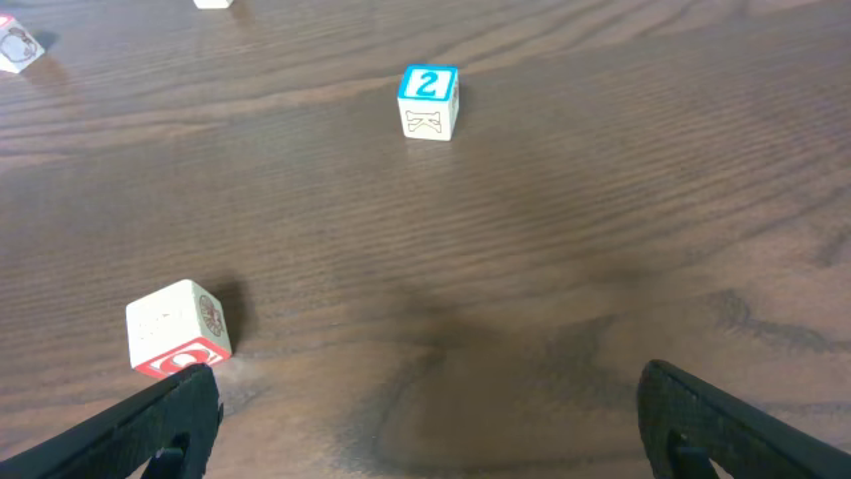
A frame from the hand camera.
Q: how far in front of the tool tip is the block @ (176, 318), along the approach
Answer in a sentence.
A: Ignoring sideways offset, the block @ (176, 318) is ahead of the fingertips along the gripper's axis by 79 millimetres.
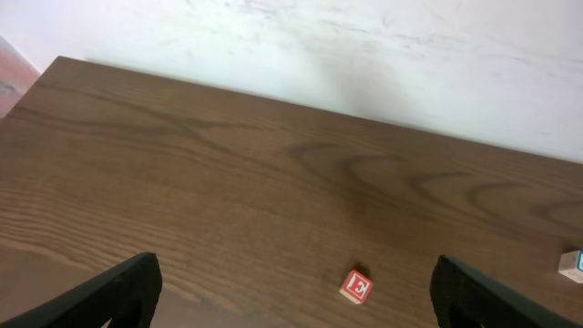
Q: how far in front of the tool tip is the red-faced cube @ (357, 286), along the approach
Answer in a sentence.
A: Ignoring sideways offset, the red-faced cube @ (357, 286) is ahead of the fingertips along the gripper's axis by 199 millimetres.
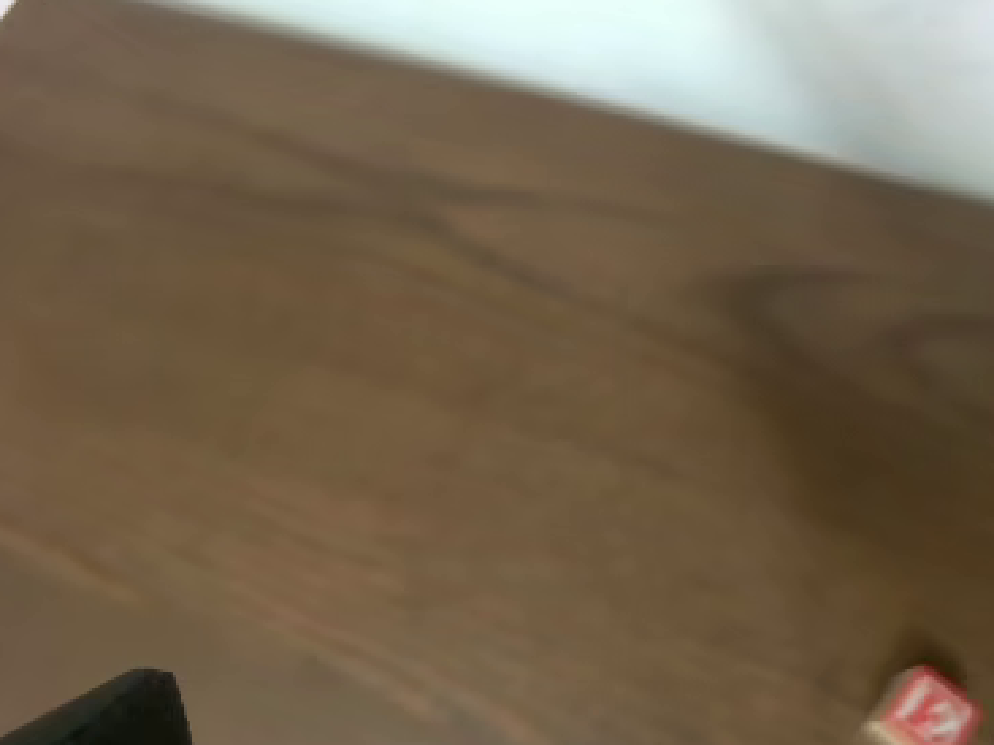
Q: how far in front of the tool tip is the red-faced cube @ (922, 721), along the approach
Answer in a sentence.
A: Ignoring sideways offset, the red-faced cube @ (922, 721) is ahead of the fingertips along the gripper's axis by 197 millimetres.
